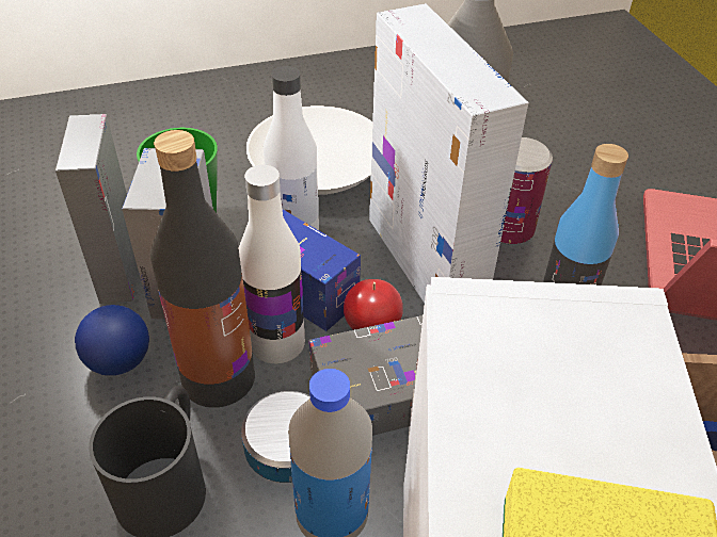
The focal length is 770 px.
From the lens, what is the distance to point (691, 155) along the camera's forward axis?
1.10m

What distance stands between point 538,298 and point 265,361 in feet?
1.25

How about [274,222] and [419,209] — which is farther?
[419,209]

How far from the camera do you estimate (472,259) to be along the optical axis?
79.2 cm

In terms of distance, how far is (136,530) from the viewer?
0.67 metres

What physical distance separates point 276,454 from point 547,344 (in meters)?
0.31

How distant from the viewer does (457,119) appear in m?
0.68

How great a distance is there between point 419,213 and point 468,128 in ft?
0.56

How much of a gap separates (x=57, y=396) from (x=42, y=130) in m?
0.48

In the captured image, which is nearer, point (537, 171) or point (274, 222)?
point (274, 222)

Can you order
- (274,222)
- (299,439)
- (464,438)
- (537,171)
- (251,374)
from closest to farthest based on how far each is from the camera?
(464,438)
(299,439)
(274,222)
(251,374)
(537,171)

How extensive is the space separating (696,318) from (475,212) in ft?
1.06

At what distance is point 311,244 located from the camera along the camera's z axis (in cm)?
83.8

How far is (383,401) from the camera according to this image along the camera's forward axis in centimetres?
72.9

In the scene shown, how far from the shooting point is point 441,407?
1.504 feet

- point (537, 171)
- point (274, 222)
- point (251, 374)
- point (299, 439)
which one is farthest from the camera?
point (537, 171)

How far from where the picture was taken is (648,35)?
1344mm

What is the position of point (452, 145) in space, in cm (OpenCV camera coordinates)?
(8.7, -11.4, 70.5)

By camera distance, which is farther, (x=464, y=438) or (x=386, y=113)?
(x=386, y=113)

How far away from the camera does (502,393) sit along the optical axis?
46.6 cm

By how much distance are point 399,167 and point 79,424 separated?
42.4 centimetres

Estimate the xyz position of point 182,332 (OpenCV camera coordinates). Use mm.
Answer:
(-160, 59, 701)

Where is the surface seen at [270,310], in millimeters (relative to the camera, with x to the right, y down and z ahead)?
(-87, 42, 759)
